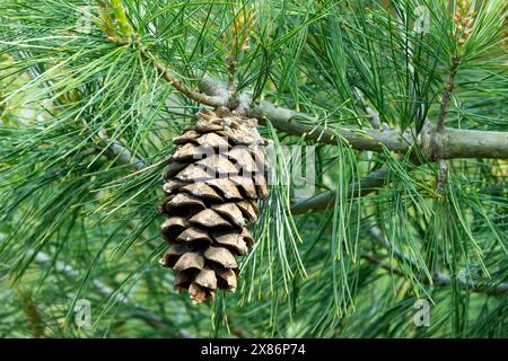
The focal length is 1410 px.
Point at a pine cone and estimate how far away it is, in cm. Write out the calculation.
Position in the image: (211, 201)
Endpoints: (195, 300), (227, 111)
Apparent size = sqrt((227 - 195)^2 + (300 - 111)^2) = 192 px
Real size: about 13.8 cm
Distance from the camera = focal length * real size / apparent size = 1410 * 13.8 / 192 = 101.3 cm
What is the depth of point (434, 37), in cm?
110.5
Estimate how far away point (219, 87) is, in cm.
109.4
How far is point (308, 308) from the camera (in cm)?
144.8
